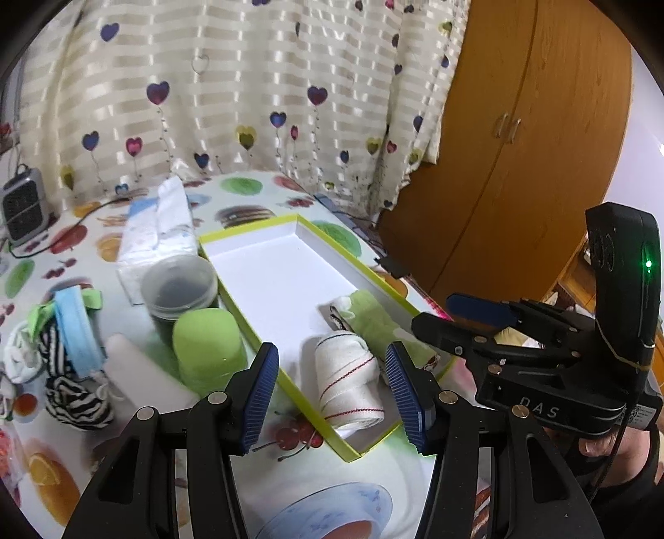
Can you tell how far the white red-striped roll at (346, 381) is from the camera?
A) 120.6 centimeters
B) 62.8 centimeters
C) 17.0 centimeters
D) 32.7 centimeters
C) 17.0 centimeters

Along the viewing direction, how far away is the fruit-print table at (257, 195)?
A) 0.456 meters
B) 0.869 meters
A) 0.456 meters

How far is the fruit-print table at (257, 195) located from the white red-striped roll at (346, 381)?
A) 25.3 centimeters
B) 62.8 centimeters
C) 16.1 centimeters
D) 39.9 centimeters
D) 39.9 centimeters

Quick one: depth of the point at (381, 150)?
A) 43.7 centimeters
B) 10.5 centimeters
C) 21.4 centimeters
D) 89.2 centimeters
D) 89.2 centimeters

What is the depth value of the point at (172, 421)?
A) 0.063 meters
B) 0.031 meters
A) 0.063 meters

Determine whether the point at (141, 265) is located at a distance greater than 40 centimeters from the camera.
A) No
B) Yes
A) No

